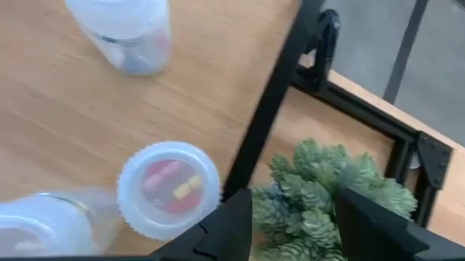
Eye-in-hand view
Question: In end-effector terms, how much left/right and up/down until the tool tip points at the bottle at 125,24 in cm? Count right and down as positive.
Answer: (-6, -6)

